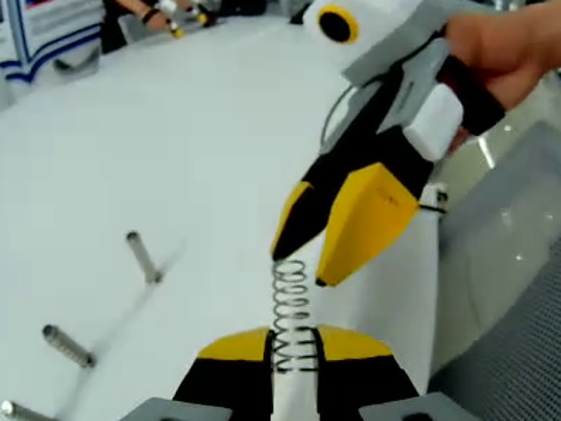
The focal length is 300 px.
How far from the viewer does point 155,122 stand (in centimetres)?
46.8

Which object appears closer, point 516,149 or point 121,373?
point 121,373

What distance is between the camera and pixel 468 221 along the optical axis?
26.2 centimetres

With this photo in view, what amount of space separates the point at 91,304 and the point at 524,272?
36.8 centimetres

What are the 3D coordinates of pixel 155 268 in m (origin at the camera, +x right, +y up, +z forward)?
(-0.109, -0.052, 0.242)

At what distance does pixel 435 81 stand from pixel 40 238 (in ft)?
1.329

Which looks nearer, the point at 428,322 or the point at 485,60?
the point at 485,60

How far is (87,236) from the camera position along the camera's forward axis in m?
0.284

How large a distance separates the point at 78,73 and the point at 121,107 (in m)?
0.417

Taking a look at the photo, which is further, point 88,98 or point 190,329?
point 88,98

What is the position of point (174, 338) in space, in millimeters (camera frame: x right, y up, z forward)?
(-82, -101, 211)

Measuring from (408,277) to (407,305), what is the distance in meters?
0.030

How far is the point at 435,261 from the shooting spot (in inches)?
10.11

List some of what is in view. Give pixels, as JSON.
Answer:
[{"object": "spring", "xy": [292, 302]}]

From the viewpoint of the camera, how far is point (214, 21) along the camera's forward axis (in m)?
1.225

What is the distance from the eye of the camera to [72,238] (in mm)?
279

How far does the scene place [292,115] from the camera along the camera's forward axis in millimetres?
472

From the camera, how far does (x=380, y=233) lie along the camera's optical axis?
0.391ft
